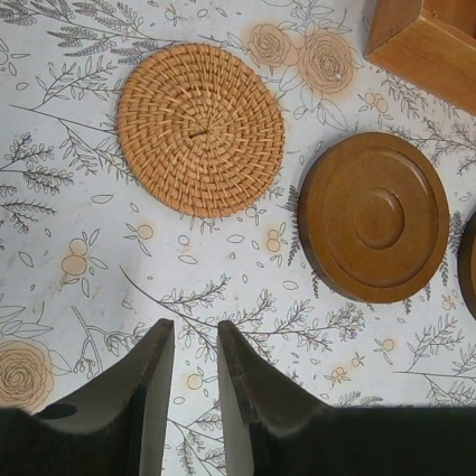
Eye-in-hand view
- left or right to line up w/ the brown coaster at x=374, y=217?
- right
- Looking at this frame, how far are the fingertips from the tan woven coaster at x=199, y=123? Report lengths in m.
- around 0.141 m
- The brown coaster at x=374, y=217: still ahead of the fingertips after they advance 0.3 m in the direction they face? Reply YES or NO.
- NO
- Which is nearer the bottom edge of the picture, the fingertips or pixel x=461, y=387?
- pixel x=461, y=387
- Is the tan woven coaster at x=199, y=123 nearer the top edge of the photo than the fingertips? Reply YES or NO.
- YES
